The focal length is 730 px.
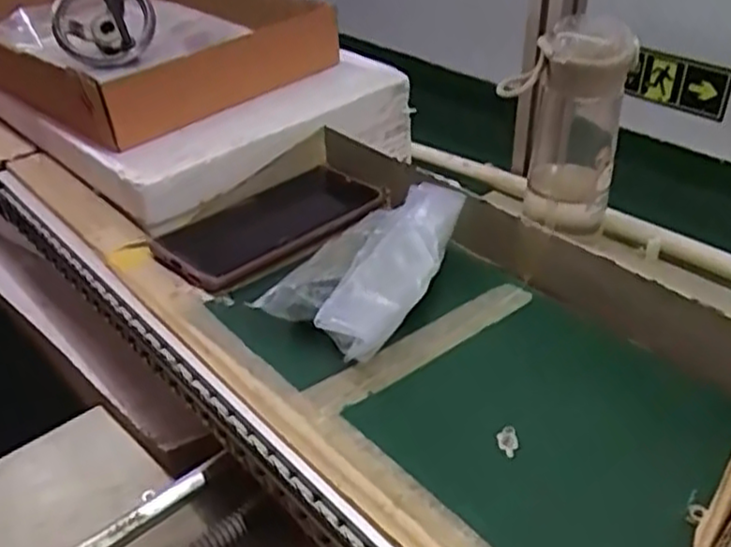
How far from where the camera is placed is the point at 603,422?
0.462 meters

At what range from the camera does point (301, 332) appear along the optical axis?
447mm

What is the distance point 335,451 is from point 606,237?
0.422 m

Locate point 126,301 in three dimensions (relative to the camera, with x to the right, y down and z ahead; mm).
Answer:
(-166, 19, 507)

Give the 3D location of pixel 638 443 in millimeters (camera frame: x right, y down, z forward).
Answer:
(174, 108, 466)

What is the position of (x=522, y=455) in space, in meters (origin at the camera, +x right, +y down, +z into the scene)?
(0.095, 0.110, 0.443)

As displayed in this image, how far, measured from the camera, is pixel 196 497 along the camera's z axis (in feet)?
1.507

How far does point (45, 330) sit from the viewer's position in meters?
0.671

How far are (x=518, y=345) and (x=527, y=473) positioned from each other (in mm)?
78

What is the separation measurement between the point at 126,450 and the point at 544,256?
0.330 meters

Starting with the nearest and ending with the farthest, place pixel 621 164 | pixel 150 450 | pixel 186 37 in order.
1. pixel 150 450
2. pixel 186 37
3. pixel 621 164

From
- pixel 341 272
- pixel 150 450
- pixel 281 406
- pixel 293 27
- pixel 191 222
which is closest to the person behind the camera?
pixel 281 406

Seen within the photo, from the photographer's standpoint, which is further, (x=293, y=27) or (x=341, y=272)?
(x=293, y=27)

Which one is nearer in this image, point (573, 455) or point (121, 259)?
point (573, 455)

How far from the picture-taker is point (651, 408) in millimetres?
468

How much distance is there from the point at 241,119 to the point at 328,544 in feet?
1.275

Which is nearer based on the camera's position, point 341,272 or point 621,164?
point 341,272

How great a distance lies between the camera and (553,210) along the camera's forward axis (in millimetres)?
677

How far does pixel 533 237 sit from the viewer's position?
1.506 feet

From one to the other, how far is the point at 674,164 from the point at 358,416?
1.656 metres

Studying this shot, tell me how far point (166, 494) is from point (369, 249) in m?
0.196

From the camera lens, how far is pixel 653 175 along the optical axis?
72.04 inches

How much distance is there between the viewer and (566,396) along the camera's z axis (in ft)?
1.488
